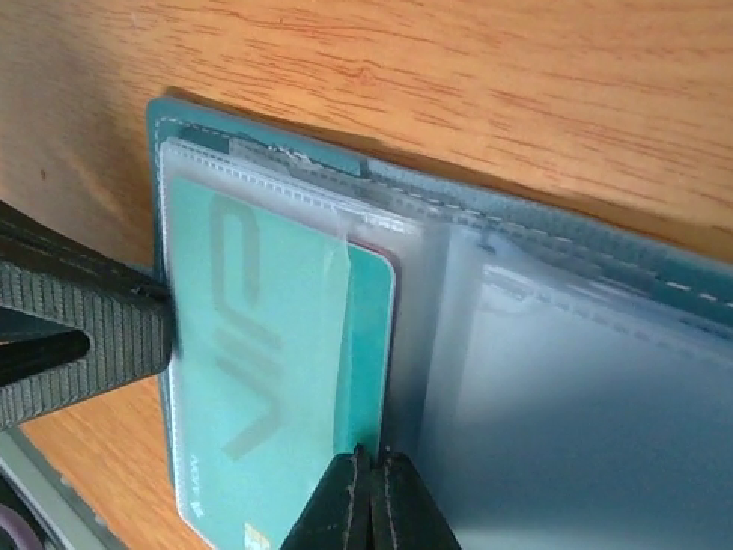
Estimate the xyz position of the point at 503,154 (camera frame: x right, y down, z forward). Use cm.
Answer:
(1.8, -1.6, 7.7)

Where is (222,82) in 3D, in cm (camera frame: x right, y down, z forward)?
(-2.6, -3.5, 10.8)

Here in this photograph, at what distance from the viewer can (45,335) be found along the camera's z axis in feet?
0.411

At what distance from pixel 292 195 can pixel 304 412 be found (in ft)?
0.120

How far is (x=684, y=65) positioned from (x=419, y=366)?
0.159ft

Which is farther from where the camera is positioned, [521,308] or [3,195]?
[3,195]

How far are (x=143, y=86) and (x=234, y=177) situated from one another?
43 millimetres

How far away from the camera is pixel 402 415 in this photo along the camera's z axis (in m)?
0.088

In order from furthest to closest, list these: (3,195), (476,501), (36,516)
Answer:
(36,516) > (3,195) > (476,501)

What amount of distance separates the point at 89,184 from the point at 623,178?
13.1 centimetres

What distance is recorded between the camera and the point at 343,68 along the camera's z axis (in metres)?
0.089

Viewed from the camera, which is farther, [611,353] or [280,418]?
[280,418]

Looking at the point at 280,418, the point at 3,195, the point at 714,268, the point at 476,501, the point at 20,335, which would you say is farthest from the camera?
the point at 3,195

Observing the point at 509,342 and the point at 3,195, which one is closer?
the point at 509,342

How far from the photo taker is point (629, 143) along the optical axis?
6.7cm

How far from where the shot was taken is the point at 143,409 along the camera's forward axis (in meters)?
0.168

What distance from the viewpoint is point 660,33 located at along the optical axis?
6.2cm

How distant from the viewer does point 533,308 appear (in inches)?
2.72

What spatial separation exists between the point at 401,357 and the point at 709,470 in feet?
0.129

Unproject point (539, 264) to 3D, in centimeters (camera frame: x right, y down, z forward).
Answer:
(2.0, -0.1, 6.9)

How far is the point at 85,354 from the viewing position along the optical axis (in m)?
0.118

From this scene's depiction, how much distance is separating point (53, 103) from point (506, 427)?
14.0 centimetres

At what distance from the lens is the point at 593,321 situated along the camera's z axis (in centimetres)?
6.4
